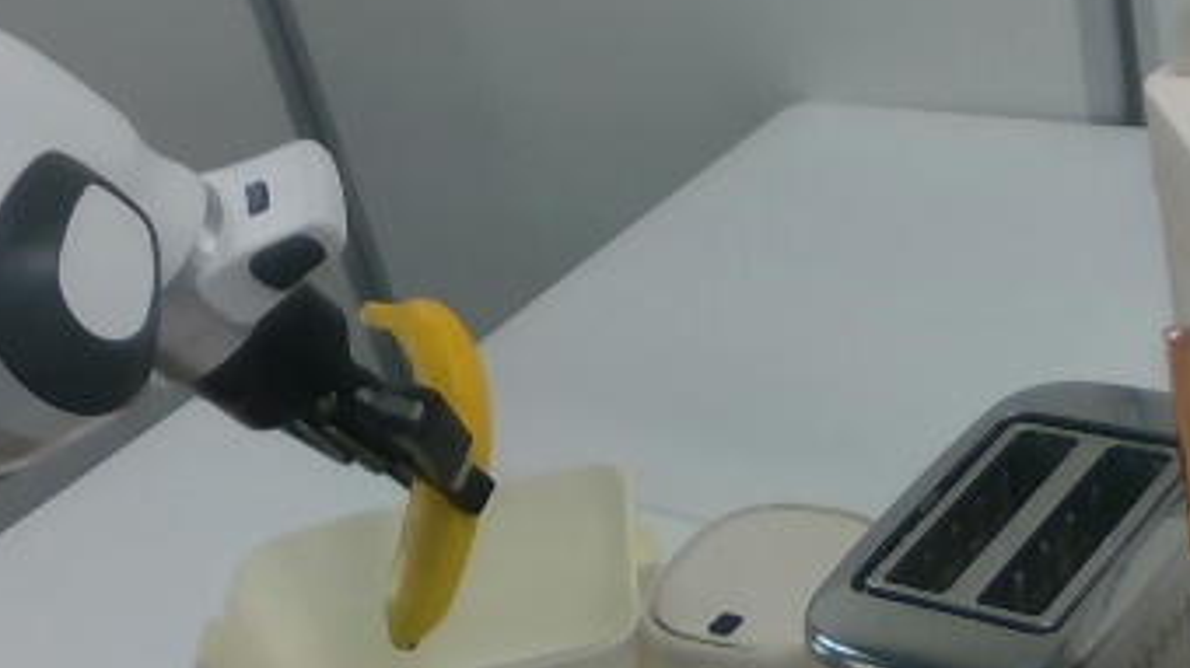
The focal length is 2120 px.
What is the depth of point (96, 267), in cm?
85.0
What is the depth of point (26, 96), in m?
0.871
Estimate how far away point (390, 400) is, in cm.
101.5
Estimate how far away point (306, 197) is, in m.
0.943
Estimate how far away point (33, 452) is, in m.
0.870
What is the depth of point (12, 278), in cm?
82.4
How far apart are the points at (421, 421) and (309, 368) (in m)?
0.058
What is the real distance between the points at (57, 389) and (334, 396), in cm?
19.0
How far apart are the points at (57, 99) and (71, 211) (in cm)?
6.7
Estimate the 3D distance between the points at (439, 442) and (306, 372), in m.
0.075
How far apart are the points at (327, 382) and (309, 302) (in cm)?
3.9
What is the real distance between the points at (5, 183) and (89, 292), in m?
0.057
